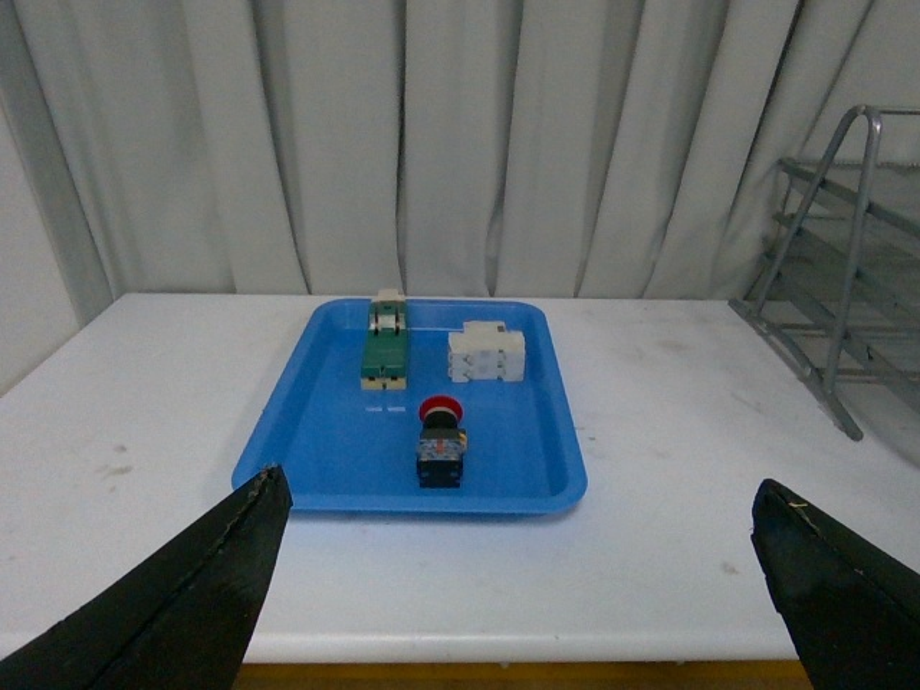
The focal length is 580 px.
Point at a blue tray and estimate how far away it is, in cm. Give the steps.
Position in the image: (342, 439)
Edges: (267, 404), (568, 408)
Apparent size = sqrt((568 - 267)**2 + (408 - 404)**2) = 301 px
Real size ~ 26.8 cm
Depth = focal length * real size / apparent size = 580 * 26.8 / 301 = 51.6 cm
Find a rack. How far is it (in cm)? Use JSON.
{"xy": [838, 288], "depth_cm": 57.1}
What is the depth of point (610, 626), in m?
0.362
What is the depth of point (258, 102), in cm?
62.0
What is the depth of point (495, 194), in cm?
67.9
